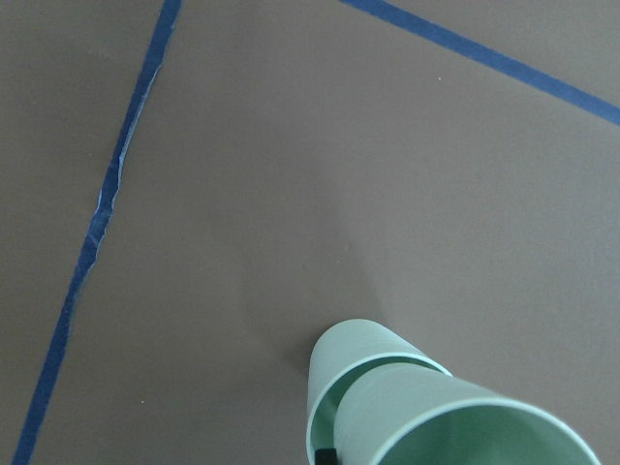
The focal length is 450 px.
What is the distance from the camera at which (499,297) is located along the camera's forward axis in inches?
11.20

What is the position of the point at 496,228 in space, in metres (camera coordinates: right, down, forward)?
(0.116, -0.004, 0.279)

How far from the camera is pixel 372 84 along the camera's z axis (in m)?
0.261

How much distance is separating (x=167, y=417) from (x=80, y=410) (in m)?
0.051

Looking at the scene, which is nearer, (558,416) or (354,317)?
(354,317)

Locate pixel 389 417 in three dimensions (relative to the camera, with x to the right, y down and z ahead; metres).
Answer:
(0.027, 0.062, 0.152)

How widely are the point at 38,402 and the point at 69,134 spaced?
0.158 m

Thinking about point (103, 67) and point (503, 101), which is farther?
point (503, 101)

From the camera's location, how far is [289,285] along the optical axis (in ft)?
0.888

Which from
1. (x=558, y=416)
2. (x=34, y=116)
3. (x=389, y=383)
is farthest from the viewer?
(x=558, y=416)

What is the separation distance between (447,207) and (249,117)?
130 millimetres

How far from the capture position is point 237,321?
0.270 meters

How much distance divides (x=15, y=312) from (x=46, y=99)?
122mm

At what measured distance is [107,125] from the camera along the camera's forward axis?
0.251 meters

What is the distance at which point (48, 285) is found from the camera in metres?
0.258

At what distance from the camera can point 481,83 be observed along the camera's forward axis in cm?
26.7

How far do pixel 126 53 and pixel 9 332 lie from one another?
173 millimetres

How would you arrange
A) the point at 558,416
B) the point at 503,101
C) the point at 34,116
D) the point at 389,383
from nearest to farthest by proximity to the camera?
the point at 389,383 → the point at 34,116 → the point at 503,101 → the point at 558,416

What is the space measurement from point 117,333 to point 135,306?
1.9 centimetres

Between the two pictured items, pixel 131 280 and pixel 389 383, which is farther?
pixel 131 280

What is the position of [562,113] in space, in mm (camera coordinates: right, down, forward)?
(154, -74, 274)

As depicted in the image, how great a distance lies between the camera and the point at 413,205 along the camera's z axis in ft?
0.893

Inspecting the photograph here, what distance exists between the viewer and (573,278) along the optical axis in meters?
0.287
